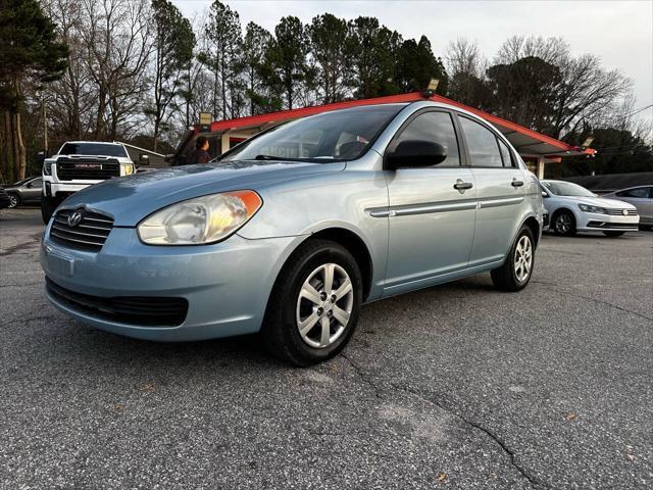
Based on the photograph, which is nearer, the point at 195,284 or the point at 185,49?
the point at 195,284

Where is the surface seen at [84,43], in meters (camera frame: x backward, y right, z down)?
(-30.97, -15.80, -13.14)

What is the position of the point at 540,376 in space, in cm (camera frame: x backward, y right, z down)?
(-260, 117, 72)

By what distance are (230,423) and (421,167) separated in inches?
82.3

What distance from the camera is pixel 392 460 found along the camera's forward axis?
1.79 meters

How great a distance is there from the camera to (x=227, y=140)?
17.2 m

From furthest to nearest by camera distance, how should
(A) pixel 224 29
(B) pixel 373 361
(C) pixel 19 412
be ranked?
(A) pixel 224 29, (B) pixel 373 361, (C) pixel 19 412

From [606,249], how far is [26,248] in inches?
391

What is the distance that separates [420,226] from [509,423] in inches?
57.1

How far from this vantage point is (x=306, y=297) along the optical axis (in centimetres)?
254

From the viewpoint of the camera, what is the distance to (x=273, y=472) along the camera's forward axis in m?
1.71

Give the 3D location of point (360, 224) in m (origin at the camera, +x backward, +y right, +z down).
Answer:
(-2.78, 0.20, -0.12)

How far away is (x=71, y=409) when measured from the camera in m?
2.09

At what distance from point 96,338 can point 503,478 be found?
242 cm

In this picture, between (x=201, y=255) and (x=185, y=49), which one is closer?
(x=201, y=255)

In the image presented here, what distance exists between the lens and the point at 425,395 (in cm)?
233

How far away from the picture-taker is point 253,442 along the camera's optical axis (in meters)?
1.89

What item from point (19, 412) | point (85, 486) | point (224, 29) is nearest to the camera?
point (85, 486)

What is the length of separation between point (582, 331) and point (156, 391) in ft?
9.50

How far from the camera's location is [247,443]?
1.88m

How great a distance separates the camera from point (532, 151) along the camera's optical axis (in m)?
23.0

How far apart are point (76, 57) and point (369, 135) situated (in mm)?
34160

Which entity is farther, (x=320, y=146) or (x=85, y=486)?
(x=320, y=146)
